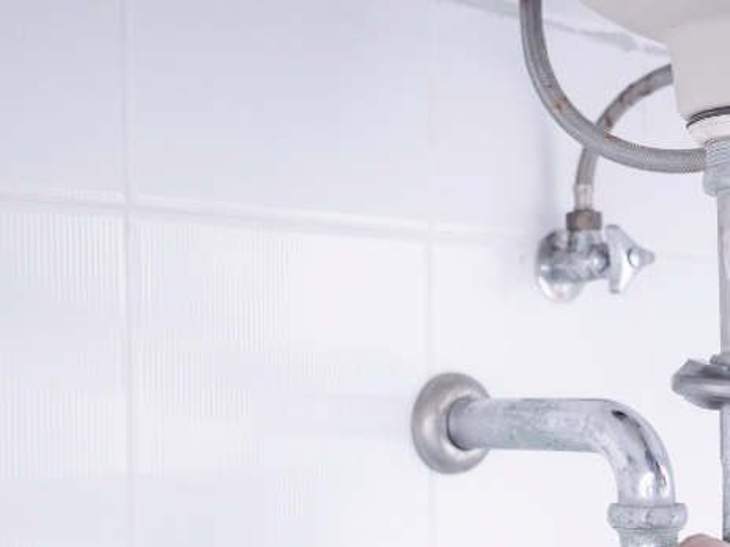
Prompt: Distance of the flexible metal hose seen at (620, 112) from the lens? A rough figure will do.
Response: 95 centimetres.

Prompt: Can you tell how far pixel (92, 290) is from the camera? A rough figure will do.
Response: 79 centimetres.

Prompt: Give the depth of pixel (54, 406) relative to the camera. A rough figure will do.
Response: 78 centimetres.

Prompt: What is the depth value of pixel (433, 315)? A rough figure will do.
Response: 93 centimetres.

